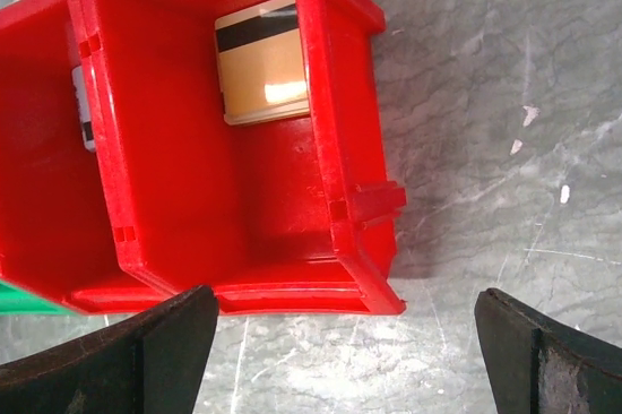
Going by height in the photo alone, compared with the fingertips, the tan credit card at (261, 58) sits higher.
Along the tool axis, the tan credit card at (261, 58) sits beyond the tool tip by 14.8 centimeters.
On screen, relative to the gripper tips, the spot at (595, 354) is lower.
